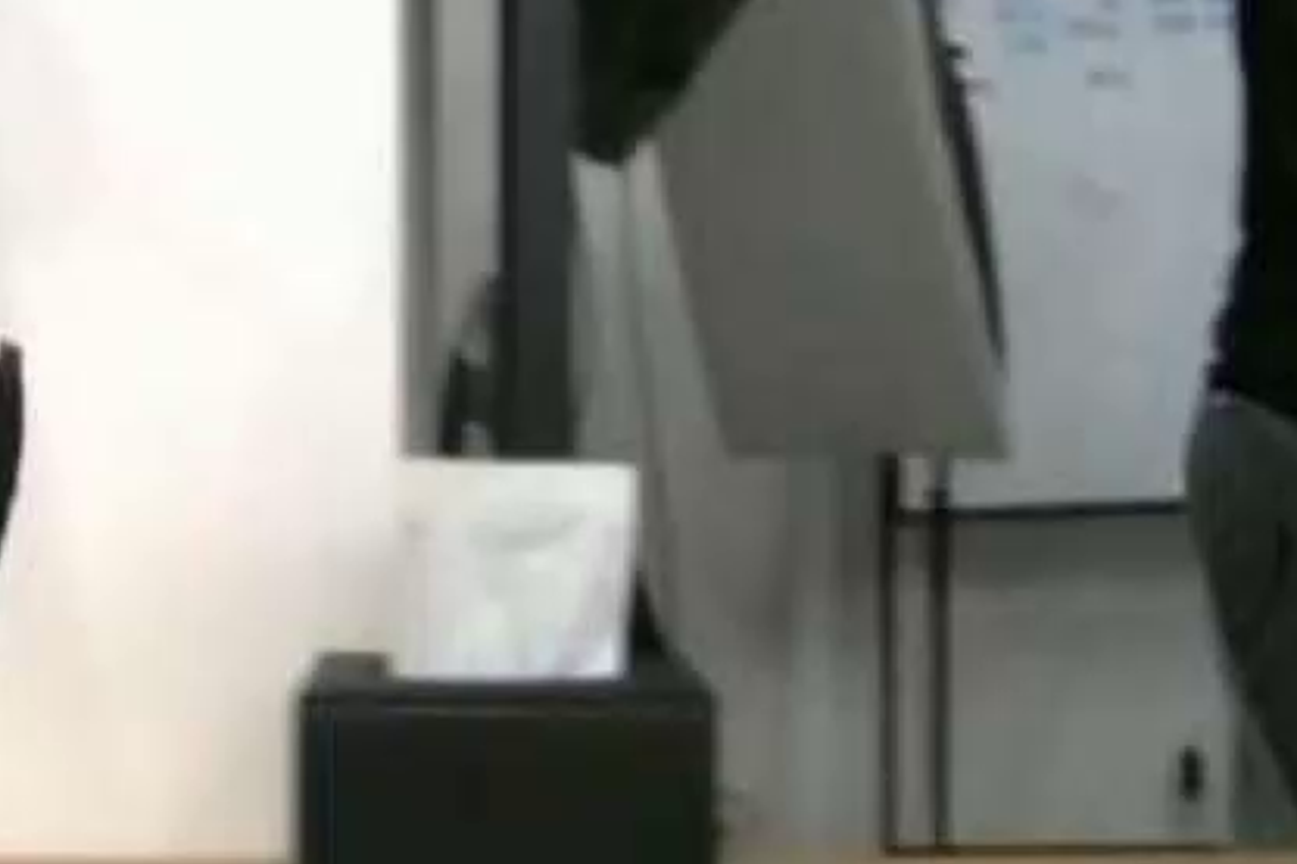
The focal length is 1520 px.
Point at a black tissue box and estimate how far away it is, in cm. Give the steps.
Pixel: (481, 825)
Opposite edges: (297, 806), (715, 806)
Size in the image = 715 - 297 = 418 px
Physical size ≈ 19.2 cm
Depth = focal length × physical size / size in the image = 1520 × 19.2 / 418 = 69.8 cm
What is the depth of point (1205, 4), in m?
2.680
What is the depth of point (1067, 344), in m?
2.706
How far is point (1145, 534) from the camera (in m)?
2.842
